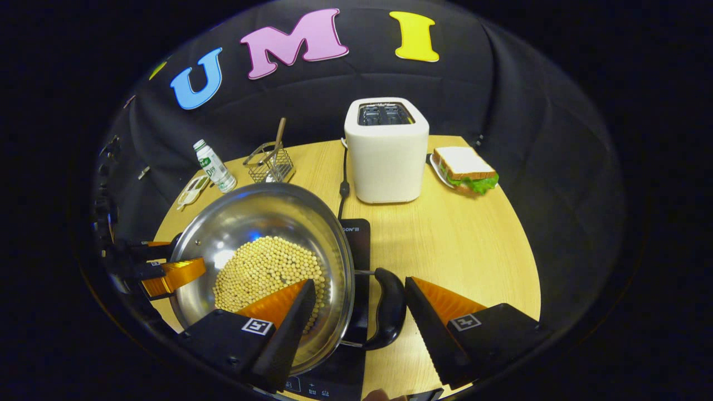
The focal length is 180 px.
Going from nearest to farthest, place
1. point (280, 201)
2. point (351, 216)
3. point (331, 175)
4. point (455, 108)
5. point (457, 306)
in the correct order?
point (457, 306)
point (280, 201)
point (351, 216)
point (331, 175)
point (455, 108)

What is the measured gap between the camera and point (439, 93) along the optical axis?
0.507m

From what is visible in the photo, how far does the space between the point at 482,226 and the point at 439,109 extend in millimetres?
575

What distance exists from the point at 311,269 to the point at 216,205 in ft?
0.616

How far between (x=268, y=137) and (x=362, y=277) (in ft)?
2.375

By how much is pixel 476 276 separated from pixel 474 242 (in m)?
0.066

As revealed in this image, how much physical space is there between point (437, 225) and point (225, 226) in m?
0.350

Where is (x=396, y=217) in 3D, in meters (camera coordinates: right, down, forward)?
(0.069, 0.025, 0.307)

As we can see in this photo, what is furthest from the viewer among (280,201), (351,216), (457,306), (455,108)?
(455,108)

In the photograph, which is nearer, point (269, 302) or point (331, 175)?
point (269, 302)

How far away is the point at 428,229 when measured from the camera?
0.915ft

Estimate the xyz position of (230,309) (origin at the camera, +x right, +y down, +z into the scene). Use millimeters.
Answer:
(-181, 170, 166)

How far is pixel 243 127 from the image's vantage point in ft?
1.929

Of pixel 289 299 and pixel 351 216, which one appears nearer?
pixel 289 299

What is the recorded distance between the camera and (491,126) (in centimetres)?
57.1

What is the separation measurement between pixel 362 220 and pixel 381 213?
0.244ft

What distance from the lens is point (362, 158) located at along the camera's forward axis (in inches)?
9.67

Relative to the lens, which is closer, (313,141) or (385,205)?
(385,205)

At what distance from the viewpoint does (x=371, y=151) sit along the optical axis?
0.232m

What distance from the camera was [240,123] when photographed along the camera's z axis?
1.862 ft

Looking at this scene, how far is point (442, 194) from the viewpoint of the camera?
323mm

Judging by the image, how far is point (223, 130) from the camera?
1.875 feet

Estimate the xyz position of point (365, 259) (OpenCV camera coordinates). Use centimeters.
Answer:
(1.0, 7.7, 21.4)
